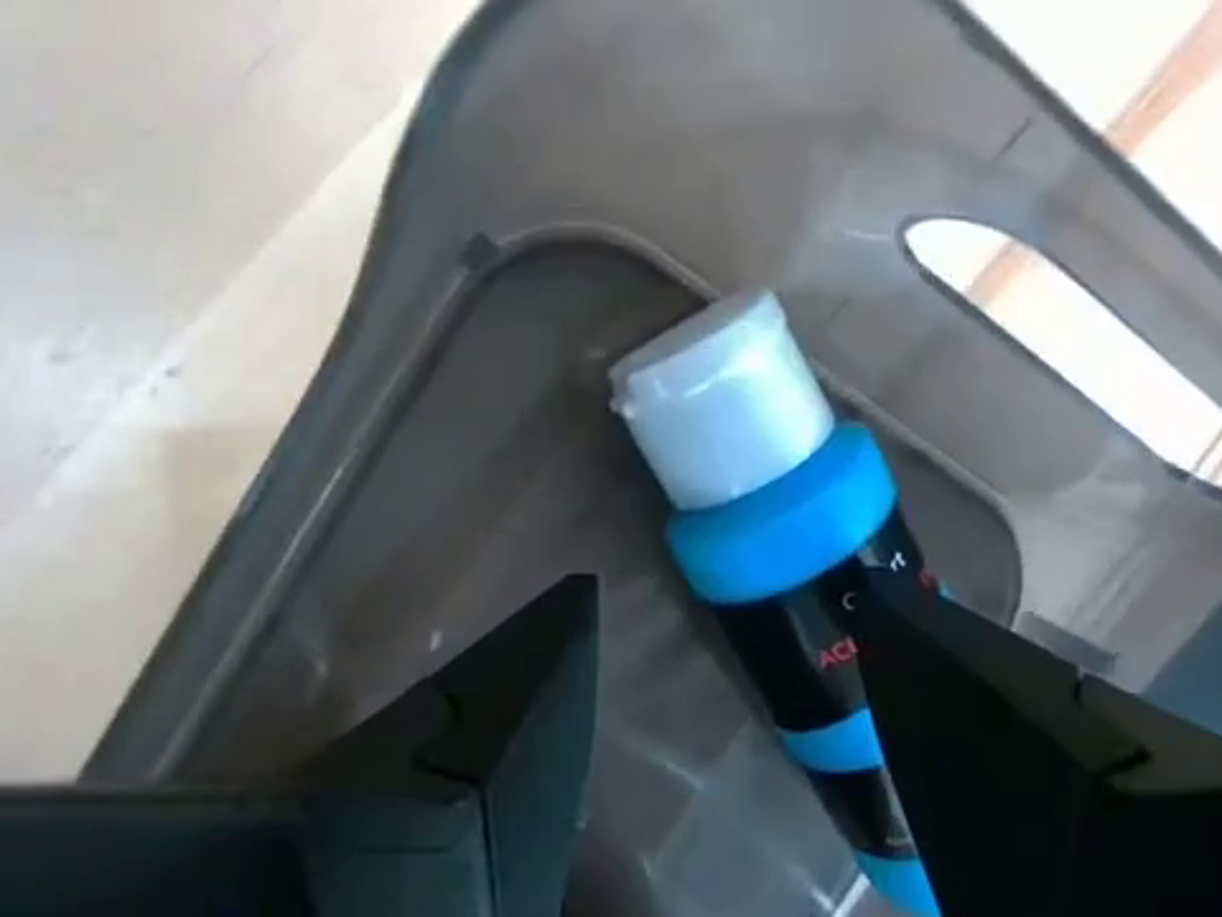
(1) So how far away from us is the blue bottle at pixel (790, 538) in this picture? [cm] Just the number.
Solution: 11.4
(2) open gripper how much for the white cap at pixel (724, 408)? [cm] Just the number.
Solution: 2.7
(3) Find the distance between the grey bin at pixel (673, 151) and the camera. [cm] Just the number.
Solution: 13.0
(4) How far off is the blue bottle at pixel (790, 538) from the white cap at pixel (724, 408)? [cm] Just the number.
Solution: 2.0
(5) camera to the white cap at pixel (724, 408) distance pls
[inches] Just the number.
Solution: 4.5
